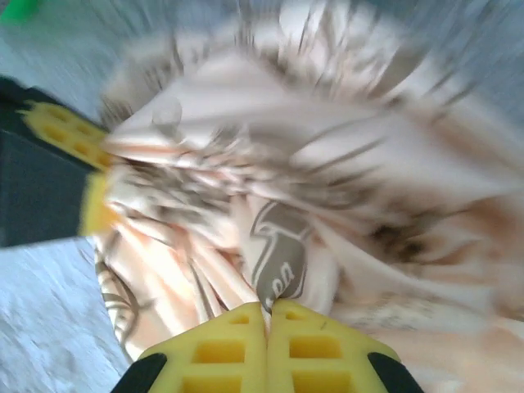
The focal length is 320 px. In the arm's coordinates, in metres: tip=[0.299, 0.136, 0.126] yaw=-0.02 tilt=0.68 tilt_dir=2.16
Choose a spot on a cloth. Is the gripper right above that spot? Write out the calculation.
Cloth: pixel (304, 159)
Going straight down, the gripper lands at: (344, 269)
Offset right in the image ≈ 0.002 m
Offset up in the image ≈ 0.054 m
Image right, in the arm's axes = (cos(yaw), sin(yaw)) = (cos(-0.02), sin(-0.02)) = (1.000, -0.020)
Image up, in the arm's axes = (-sin(yaw), cos(yaw)) = (0.020, 1.000)
Move = offset right · image right + offset up · image up = 0.002 · (1.000, -0.020) + 0.054 · (0.020, 1.000) = (0.003, 0.054) m
Target = tip + move = (0.299, 0.136) + (0.003, 0.054) = (0.302, 0.190) m
Distance to move = √(0.003² + 0.054²) = 0.054 m
Lined up (within 0.02 m)? 0.054 ≥ 0.02, so no
